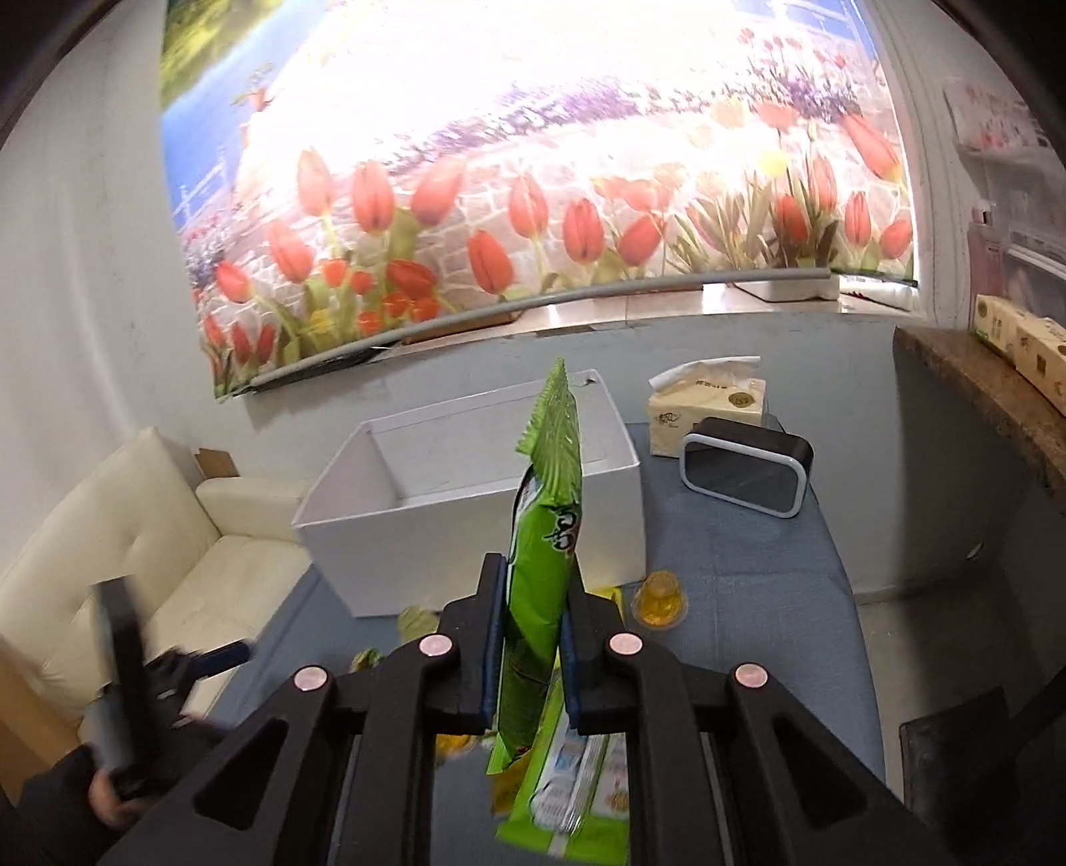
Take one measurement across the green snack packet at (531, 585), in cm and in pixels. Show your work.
Physical size ≈ 1.4 cm
Endpoints: (506, 583), (567, 590)
Size in pixels = √((567 − 506)² + (590 − 583)²) = 61 px
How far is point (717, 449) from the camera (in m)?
0.37
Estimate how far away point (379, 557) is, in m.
0.32
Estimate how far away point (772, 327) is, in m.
0.51
